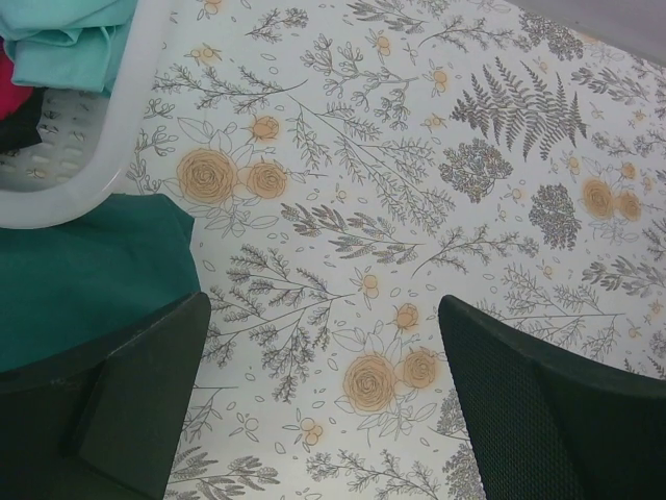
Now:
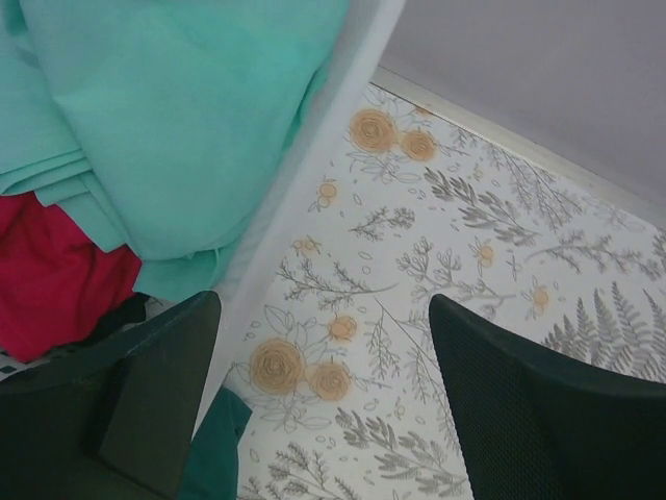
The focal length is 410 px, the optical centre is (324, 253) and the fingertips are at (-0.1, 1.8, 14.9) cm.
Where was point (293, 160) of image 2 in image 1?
out of view
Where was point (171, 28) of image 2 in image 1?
out of view
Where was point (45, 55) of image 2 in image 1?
out of view
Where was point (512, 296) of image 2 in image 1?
[415, 78]
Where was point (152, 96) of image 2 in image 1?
out of view
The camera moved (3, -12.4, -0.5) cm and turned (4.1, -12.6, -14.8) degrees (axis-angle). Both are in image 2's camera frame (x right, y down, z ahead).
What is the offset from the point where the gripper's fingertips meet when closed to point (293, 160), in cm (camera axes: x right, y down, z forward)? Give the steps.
Match in image 1: out of view, so can't triangulate
Depth ≈ 23.9 cm
Right of the camera = (x - centre x) × depth / focal length = (293 - 324) × 23.9 / 410 = -1.8 cm
Down from the camera = (y - centre y) × depth / focal length = (160 - 253) × 23.9 / 410 = -5.4 cm
From the fingertips = (right, down, depth) - fingertips = (-1.8, -5.4, 23.9) - (-0.1, 1.8, 14.9) = (-1.7, -7.2, 9.0) cm
Would closing now pinch that exact spot? no
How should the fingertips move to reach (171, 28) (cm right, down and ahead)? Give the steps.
Match in image 1: out of view, so can't triangulate
Depth ≈ 21.6 cm
Right of the camera ≈ -8.2 cm
Down from the camera ≈ -12.0 cm
From the fingertips = (right, down, depth) - fingertips = (-8.2, -12.0, 21.6) - (-0.1, 1.8, 14.9) = (-8.1, -13.8, 6.7) cm
Would closing now pinch that exact spot? no
